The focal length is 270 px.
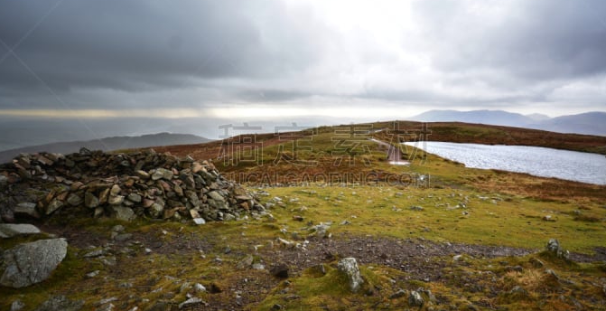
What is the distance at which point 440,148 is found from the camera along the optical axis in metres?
67.3

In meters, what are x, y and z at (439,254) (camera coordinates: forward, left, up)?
(11.10, -5.87, -4.24)

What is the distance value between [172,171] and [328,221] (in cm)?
994

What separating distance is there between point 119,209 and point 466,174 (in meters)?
42.3

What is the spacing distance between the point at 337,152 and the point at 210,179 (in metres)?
39.8

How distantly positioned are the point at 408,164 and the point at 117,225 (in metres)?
43.0

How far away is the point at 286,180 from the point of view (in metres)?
36.5

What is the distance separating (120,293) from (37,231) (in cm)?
635

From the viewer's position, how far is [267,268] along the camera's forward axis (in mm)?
9617

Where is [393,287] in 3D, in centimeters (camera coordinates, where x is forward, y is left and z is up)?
(736, -256, -371)

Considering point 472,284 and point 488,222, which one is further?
point 488,222

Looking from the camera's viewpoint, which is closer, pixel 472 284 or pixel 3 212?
pixel 472 284

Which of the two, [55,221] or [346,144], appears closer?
[55,221]

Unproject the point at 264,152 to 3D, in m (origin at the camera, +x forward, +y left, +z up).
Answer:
(58.46, 7.88, 0.57)

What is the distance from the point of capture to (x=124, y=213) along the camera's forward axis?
14193 mm

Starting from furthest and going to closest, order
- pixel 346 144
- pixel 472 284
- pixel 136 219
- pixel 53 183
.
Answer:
pixel 346 144
pixel 53 183
pixel 136 219
pixel 472 284

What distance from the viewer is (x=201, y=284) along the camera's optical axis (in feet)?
26.8

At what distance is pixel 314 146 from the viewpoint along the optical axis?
6138 cm

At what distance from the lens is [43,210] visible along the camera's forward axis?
547 inches

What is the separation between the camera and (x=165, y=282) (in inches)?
335

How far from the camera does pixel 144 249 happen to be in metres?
11.6

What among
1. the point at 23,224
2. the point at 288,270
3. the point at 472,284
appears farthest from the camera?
the point at 23,224

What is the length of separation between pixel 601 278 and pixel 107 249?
16.9 m
